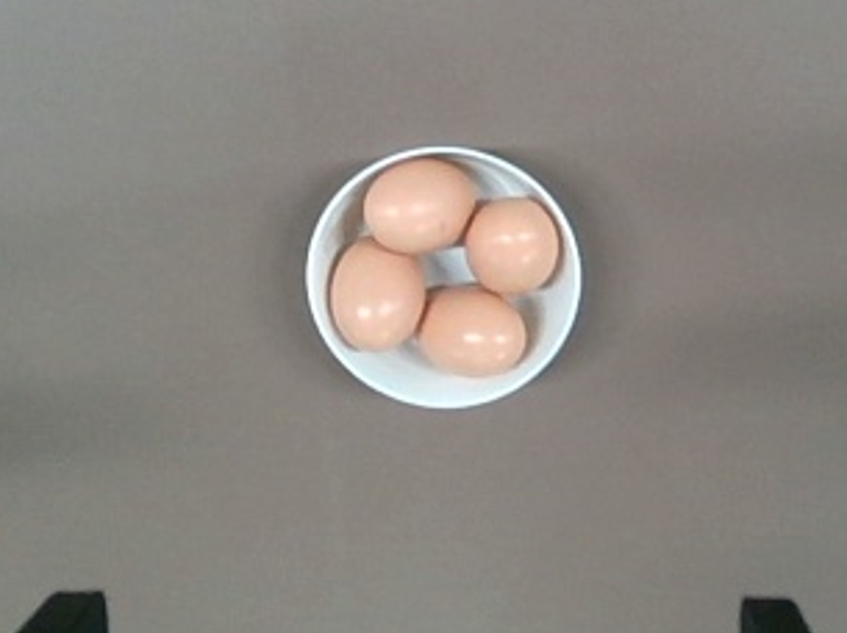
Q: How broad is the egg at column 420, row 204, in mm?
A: ~44 millimetres
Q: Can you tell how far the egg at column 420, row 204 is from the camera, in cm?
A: ~45.6 centimetres
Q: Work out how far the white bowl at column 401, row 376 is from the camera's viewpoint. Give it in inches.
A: ~19.1 inches
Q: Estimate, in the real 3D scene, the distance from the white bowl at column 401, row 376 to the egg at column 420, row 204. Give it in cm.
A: ~8.3 centimetres
